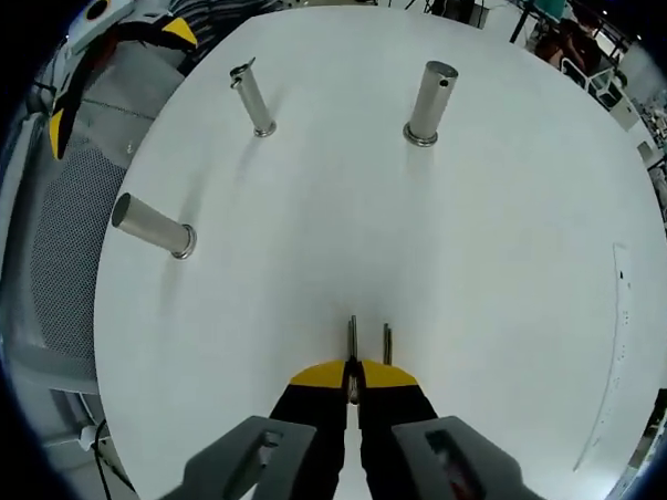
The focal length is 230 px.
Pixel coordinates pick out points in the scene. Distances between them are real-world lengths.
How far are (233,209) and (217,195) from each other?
21mm

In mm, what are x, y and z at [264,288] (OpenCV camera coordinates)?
(-41, 23, 135)

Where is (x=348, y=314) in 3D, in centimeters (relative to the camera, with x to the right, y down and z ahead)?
(0.9, 3.6, 12.7)

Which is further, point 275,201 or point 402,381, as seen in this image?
point 275,201

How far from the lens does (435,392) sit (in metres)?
0.111

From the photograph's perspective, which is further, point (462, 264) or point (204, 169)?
point (204, 169)

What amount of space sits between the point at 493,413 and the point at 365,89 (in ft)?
0.911

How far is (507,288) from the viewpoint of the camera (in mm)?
123

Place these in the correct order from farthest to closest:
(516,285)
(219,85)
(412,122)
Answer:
(219,85)
(412,122)
(516,285)

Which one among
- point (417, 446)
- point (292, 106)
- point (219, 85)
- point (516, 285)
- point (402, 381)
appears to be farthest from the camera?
point (219, 85)

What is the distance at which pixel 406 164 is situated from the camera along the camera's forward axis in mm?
150

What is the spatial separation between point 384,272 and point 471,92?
216 millimetres

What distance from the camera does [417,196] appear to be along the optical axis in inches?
5.63

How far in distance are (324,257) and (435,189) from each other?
3.39 inches

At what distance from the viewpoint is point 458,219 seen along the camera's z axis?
137 mm

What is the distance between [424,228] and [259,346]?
0.123 m

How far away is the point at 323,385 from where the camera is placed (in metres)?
0.083

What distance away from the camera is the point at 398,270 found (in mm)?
132

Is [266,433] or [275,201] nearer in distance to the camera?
[266,433]

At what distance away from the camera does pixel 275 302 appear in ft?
0.433

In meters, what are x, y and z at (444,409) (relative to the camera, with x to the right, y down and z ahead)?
(0.067, 0.098, 0.107)

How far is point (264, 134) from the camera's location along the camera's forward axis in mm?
164

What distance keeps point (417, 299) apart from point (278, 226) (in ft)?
0.312
